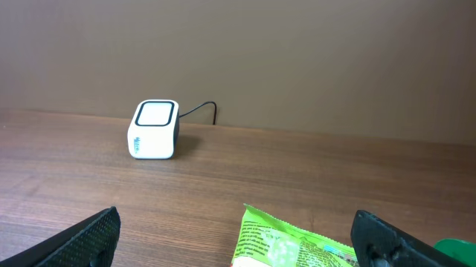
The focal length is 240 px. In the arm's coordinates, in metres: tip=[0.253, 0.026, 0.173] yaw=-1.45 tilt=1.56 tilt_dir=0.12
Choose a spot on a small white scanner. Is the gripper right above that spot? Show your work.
Small white scanner: at (152, 133)
Spot straight below the gripper: below the image
Error right in the image ≈ -0.156 m
Error up in the image ≈ 0.347 m
Image right, in the arm's axes = (cos(yaw), sin(yaw)) = (cos(-1.45), sin(-1.45)) = (0.121, -0.993)
Image up, in the arm's axes = (-sin(yaw), cos(yaw)) = (0.993, 0.121)
Move = error right × image right + error up × image up = -0.156 × (0.121, -0.993) + 0.347 × (0.993, 0.121) = (0.326, 0.197) m
Goal = tip + move = (0.253, 0.026) + (0.326, 0.197) = (0.579, 0.223) m
Distance to move = √(0.326² + 0.197²) = 0.381 m
Lined up (within 0.02 m)? 0.381 ≥ 0.02, so no
